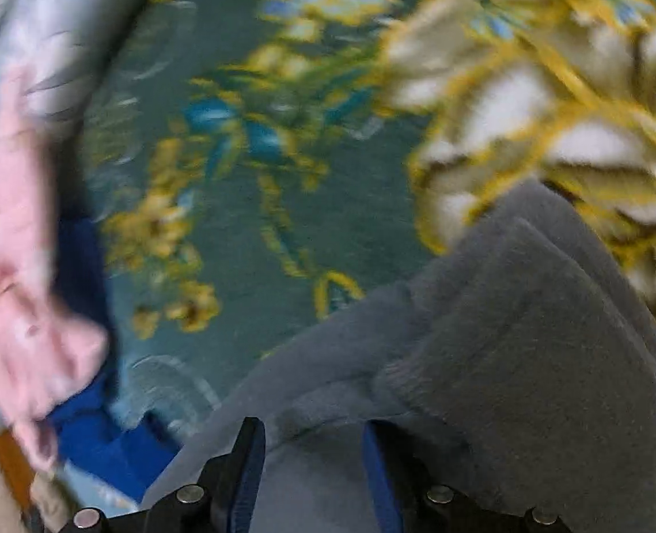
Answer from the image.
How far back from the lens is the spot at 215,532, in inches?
approximately 2.2 in

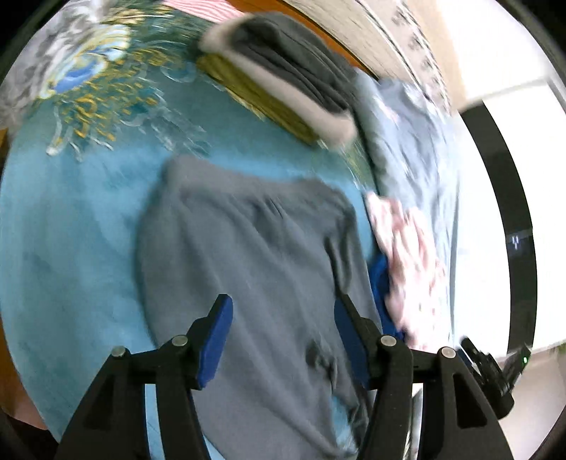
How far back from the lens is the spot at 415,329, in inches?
approximately 14.2 in

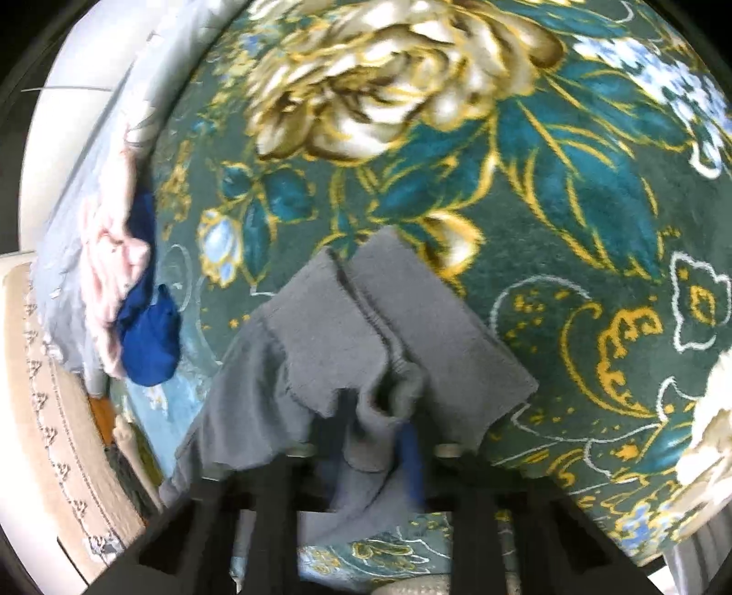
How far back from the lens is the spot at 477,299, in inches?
approximately 5.0 in

